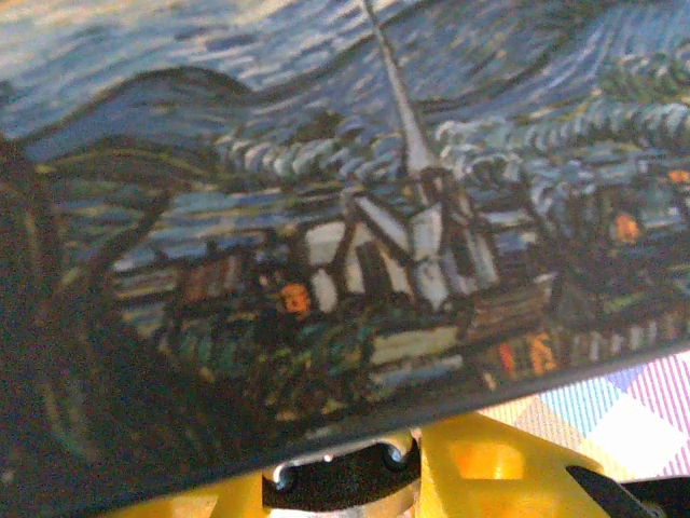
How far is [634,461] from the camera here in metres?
0.596

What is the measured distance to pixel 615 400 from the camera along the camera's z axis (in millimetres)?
634

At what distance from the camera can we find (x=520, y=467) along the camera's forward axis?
0.062 meters

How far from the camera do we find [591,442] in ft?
2.064

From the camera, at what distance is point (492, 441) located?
6.8 cm

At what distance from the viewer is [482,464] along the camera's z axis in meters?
0.064

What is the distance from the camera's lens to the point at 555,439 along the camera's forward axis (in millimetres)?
654

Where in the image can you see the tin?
[345,217]

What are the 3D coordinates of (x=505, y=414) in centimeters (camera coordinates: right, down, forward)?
(27.8, 25.8, 70.3)

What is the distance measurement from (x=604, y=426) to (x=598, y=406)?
0.029 meters

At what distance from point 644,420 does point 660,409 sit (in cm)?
2.7

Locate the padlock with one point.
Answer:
[345,482]

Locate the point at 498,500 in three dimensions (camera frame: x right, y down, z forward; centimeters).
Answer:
(2.1, 3.1, 5.5)

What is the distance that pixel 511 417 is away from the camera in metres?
0.697
